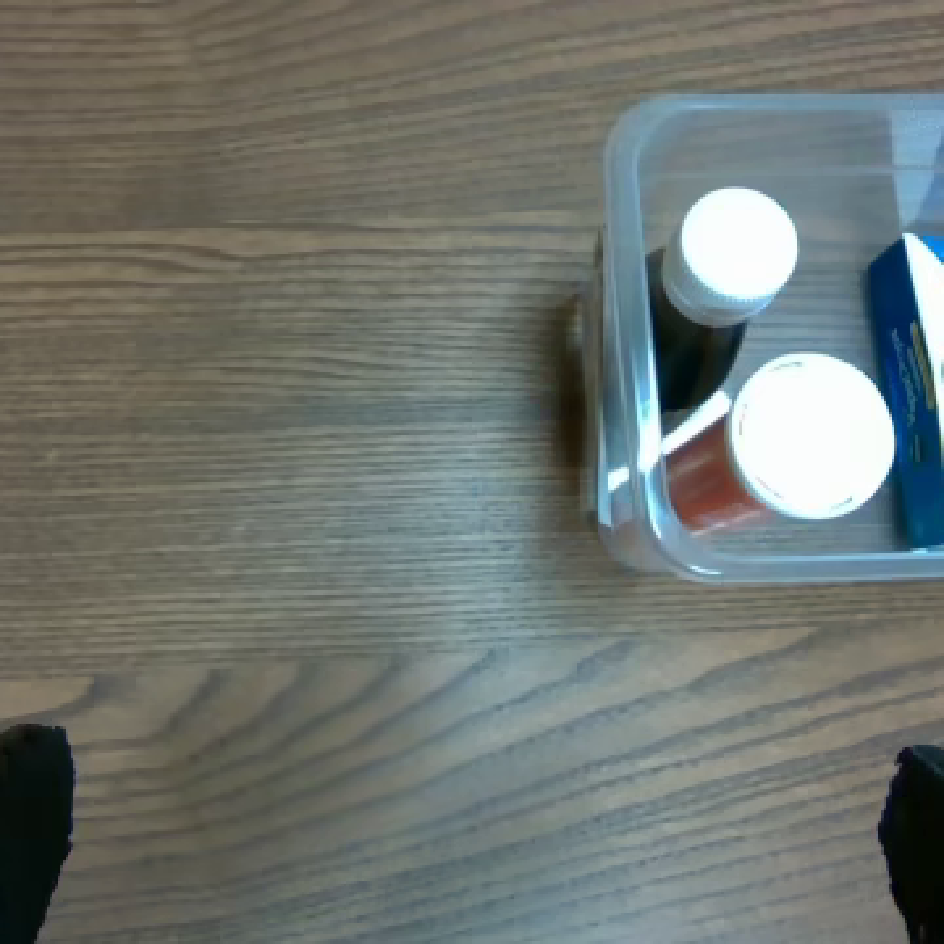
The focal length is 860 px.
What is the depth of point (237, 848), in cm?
27.6
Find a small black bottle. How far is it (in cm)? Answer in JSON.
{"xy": [719, 274], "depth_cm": 20.5}
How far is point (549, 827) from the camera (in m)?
0.28
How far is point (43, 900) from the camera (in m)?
0.09
